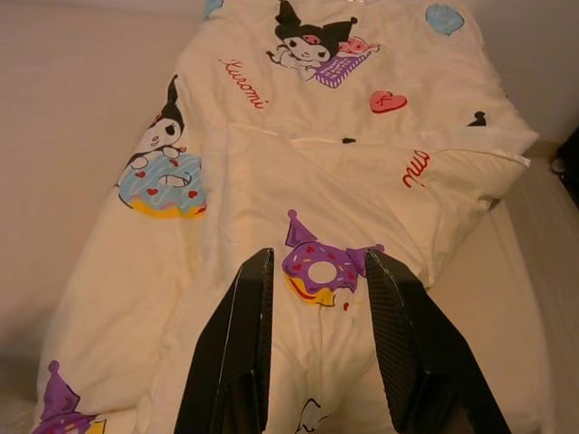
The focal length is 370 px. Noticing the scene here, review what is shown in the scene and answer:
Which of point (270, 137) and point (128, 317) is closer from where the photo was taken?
point (128, 317)

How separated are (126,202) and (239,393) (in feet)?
1.545

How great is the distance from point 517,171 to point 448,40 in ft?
1.257

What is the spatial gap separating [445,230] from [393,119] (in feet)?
0.886

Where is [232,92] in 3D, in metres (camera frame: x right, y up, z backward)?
(-0.105, 0.222, -0.670)

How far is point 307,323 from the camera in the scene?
0.361 meters

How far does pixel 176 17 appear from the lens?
2.944ft

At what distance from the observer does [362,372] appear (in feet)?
1.276

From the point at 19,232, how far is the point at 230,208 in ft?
0.996

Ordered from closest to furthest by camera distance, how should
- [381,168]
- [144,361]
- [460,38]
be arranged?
[144,361] → [381,168] → [460,38]

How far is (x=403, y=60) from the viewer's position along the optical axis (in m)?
0.751

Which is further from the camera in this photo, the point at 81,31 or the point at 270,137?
the point at 81,31

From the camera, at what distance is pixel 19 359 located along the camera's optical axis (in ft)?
1.367

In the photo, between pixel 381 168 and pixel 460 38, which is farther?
pixel 460 38

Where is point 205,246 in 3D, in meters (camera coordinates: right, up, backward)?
(-0.101, -0.038, -0.446)

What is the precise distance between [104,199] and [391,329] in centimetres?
53.9

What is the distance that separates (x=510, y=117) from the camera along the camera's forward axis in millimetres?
615

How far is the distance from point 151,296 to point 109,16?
80.4 centimetres

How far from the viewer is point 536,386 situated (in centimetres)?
43.7

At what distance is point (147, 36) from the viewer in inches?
33.28

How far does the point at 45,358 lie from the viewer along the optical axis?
380 millimetres

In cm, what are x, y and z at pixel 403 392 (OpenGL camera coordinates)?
(2.4, -3.8, -7.9)

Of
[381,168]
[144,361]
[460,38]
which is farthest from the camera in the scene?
[460,38]
